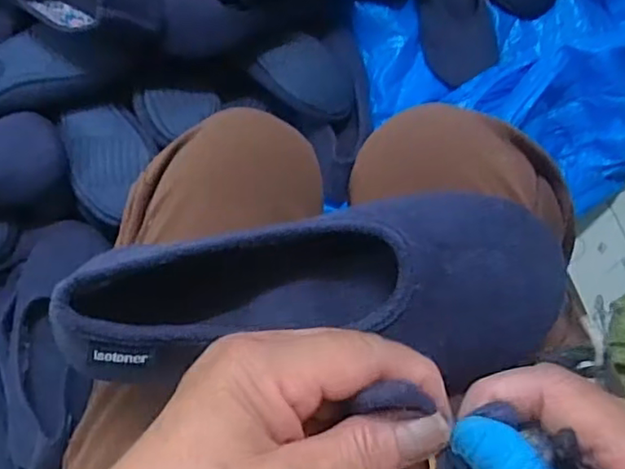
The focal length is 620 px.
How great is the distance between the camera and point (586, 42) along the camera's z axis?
29.90 inches

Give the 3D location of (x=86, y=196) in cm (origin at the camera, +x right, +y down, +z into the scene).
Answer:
(-25.6, -4.5, 71.3)

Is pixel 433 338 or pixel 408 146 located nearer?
pixel 433 338

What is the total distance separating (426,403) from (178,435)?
0.271 feet

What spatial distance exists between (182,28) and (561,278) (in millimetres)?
550

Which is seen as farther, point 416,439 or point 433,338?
point 433,338

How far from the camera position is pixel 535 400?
0.215m

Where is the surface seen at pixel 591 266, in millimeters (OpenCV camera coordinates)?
(374, 42, 819)

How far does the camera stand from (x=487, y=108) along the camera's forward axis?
2.522 ft

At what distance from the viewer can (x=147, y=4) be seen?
667 millimetres

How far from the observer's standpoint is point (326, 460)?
0.201 metres

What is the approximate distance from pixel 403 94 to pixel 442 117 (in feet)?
1.631

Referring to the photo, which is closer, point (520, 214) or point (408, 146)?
point (520, 214)

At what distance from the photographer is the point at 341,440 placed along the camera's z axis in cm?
20.8

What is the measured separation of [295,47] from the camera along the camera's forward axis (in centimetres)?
79.1

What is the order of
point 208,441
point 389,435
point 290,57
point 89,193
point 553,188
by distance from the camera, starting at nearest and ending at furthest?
point 208,441 → point 389,435 → point 553,188 → point 89,193 → point 290,57

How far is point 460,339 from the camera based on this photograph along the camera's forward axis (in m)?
0.299

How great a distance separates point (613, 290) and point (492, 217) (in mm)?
592

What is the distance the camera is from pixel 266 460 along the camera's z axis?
0.625 feet

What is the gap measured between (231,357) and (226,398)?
0.044ft

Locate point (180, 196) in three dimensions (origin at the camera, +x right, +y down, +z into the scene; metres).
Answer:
(-0.080, -0.023, 0.379)

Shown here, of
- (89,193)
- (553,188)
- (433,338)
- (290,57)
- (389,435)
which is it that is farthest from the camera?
(290,57)

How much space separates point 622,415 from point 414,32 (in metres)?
0.729
